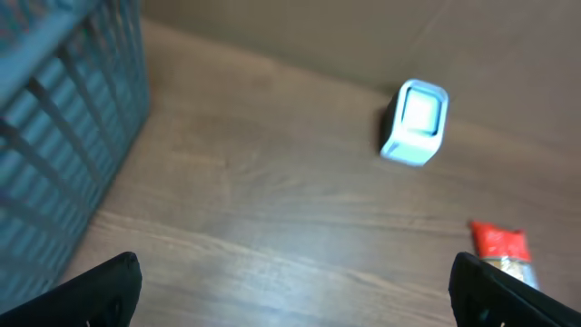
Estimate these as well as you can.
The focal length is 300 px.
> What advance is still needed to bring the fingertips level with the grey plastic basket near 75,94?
18.0 cm
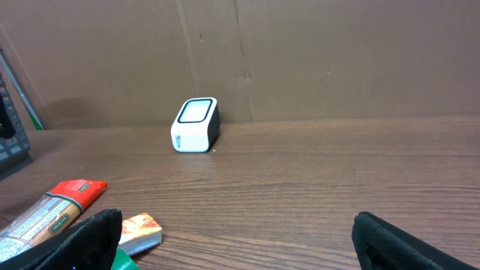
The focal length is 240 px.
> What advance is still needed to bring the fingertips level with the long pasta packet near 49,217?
20.7 cm
